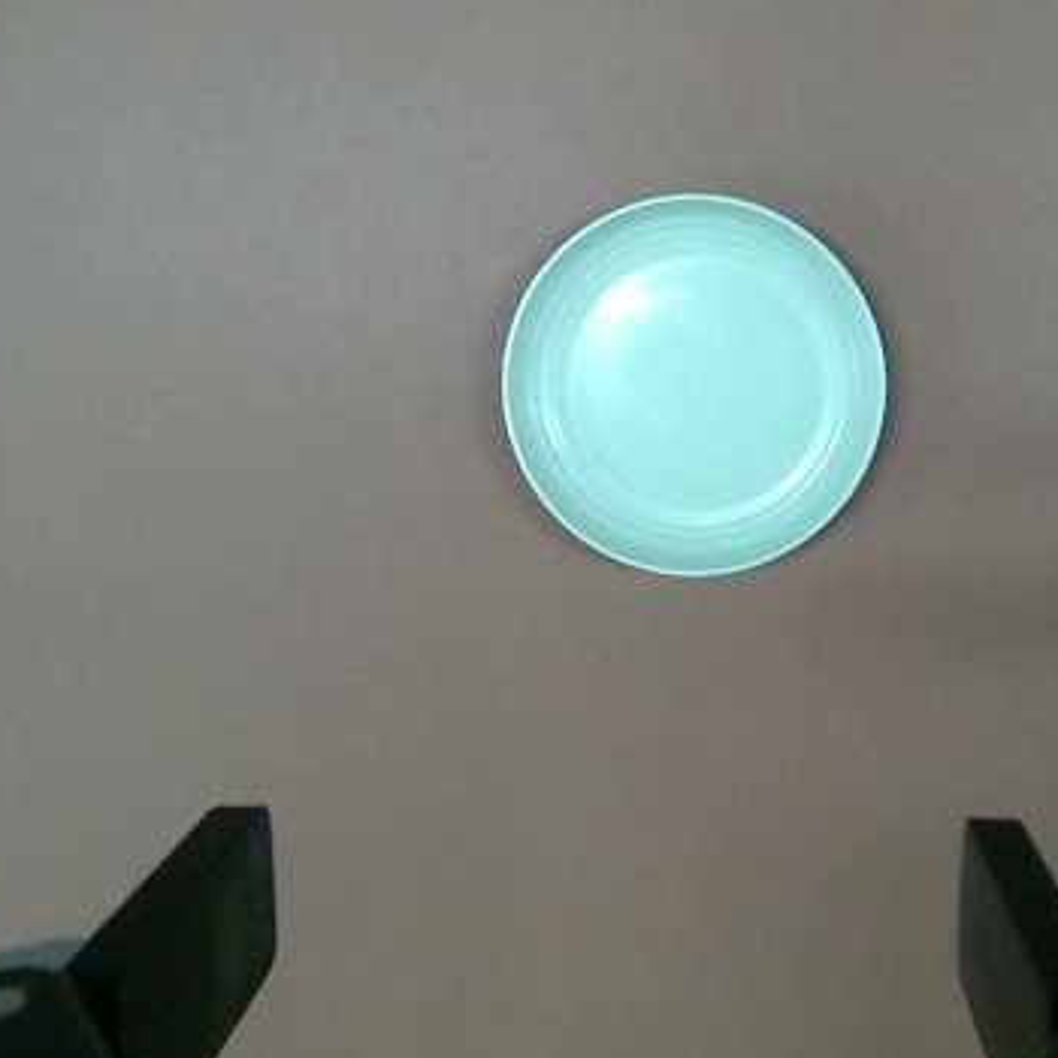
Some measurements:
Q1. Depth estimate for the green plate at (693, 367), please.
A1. 24.8 inches

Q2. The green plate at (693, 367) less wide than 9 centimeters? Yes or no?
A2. No

